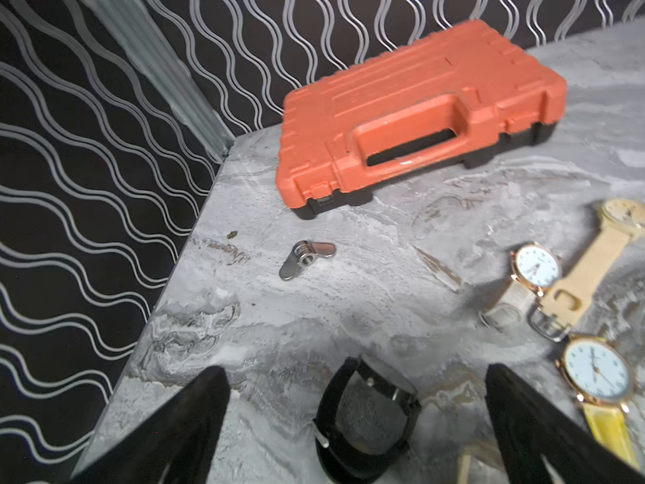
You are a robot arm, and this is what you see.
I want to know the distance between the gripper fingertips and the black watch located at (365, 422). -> 4.0 inches
